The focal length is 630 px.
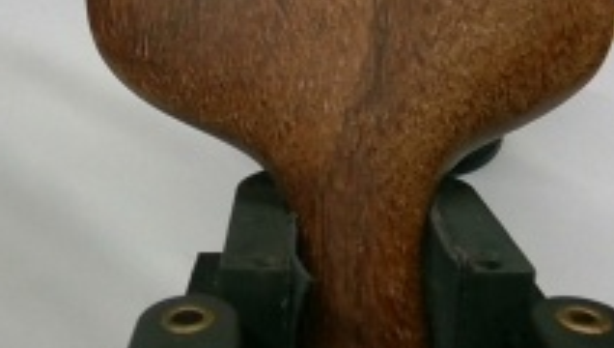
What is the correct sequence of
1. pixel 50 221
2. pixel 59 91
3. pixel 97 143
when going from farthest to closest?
pixel 59 91 → pixel 97 143 → pixel 50 221

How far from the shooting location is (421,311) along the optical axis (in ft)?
0.277

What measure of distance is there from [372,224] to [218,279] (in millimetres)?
24

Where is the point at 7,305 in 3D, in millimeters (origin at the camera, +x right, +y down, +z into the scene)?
(-120, 53, 248)

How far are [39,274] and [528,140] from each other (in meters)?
0.247

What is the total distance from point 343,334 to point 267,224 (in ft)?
0.058

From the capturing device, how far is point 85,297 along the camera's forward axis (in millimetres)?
252

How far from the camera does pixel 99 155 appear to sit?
0.318 meters

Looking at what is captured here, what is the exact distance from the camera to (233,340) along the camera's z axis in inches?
2.62

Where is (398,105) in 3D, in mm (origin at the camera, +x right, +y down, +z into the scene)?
(13, -10, 89)

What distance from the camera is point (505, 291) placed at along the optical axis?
2.89 inches

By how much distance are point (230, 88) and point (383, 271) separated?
0.034m

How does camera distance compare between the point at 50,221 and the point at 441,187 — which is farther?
the point at 50,221

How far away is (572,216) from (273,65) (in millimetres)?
239

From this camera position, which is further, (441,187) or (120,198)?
(120,198)

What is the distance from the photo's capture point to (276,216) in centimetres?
8.9

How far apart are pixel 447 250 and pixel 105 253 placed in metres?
0.220

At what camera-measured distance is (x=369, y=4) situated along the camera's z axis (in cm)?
9.0

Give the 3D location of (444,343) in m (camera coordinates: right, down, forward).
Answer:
(0.017, 0.021, 0.079)

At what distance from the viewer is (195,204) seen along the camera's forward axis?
0.962 ft

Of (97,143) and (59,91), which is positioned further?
(59,91)

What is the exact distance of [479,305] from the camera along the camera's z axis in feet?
0.243

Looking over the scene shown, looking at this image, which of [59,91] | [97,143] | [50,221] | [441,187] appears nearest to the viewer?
[441,187]
